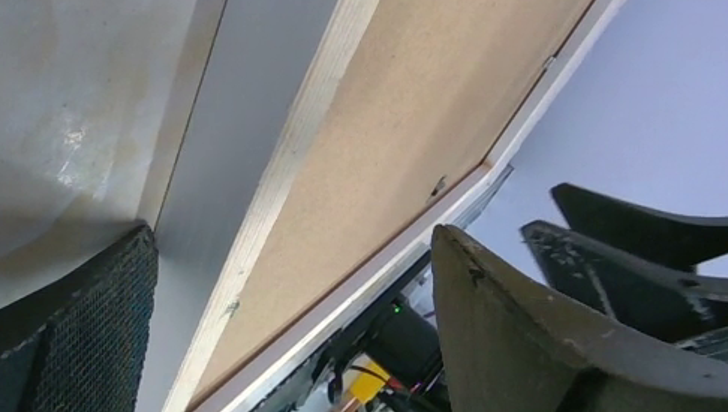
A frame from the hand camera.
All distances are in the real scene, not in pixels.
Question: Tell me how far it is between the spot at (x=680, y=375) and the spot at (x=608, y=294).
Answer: 0.299 m.

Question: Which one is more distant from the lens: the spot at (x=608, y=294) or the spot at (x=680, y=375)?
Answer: The spot at (x=608, y=294).

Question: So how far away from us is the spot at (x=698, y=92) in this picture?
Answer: 0.702 m.

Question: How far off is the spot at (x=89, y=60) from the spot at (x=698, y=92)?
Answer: 0.729 m.

